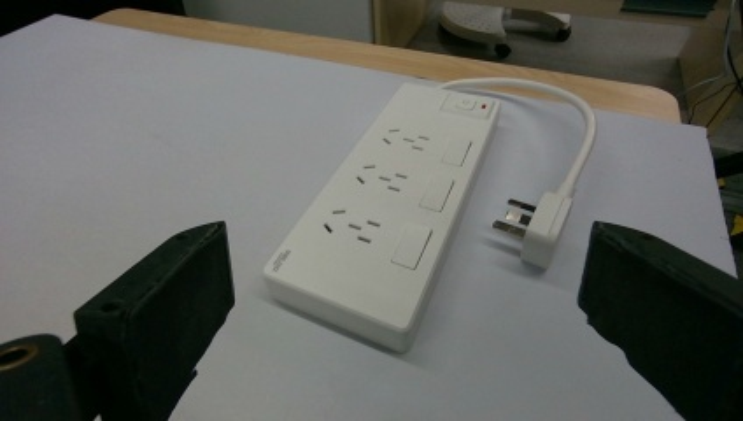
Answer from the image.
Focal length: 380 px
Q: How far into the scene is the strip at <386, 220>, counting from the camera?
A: 22.5 cm
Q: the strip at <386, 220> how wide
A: 8.6 cm
